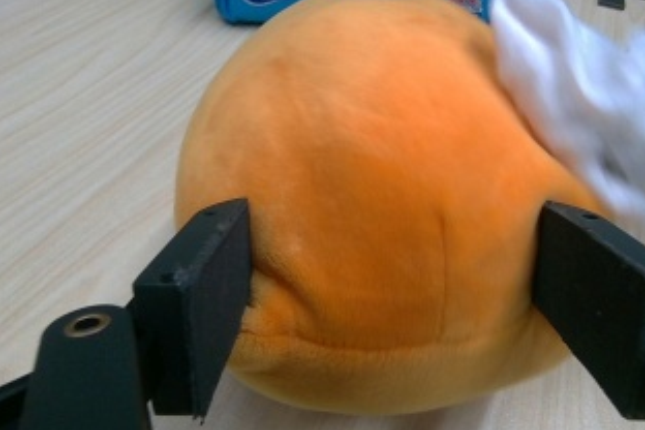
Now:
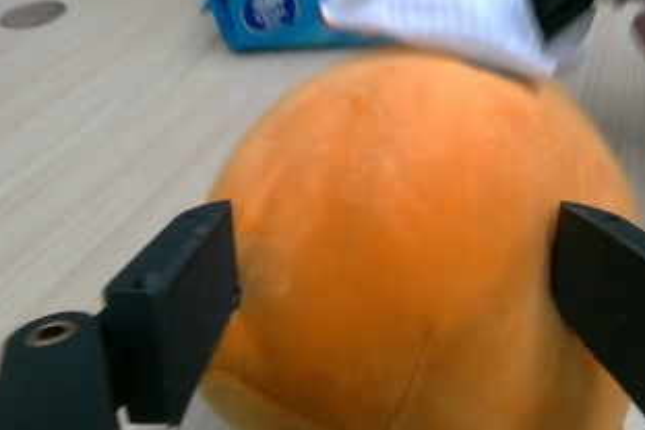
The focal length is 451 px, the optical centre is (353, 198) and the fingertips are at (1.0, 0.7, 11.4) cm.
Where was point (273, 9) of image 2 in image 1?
out of view
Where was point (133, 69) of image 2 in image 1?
[122, 30]
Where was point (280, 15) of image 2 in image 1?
out of view
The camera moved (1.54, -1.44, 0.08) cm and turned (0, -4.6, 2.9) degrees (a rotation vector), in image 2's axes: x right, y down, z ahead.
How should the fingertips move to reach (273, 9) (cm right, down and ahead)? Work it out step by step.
Match in image 1: out of view, so can't triangulate
Depth by eye ≈ 28.2 cm
Right of the camera = (x − centre x) × depth ÷ focal length = (273 − 353) × 28.2 ÷ 451 = -5.0 cm
Down from the camera = (y − centre y) × depth ÷ focal length = (9 − 198) × 28.2 ÷ 451 = -11.8 cm
Offset = (right, down, depth) − fingertips = (-5.0, -11.8, 28.2) − (1.0, 0.7, 11.4) = (-6.0, -12.5, 16.8) cm
Between the fingers? no
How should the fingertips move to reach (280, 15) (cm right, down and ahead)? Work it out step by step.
Match in image 1: out of view, so can't triangulate
Depth by eye ≈ 28.5 cm
Right of the camera ≈ -4.7 cm
Down from the camera ≈ -11.7 cm
Offset = (right, down, depth) − fingertips = (-4.7, -11.7, 28.5) − (1.0, 0.7, 11.4) = (-5.7, -12.4, 17.1) cm
Between the fingers? no
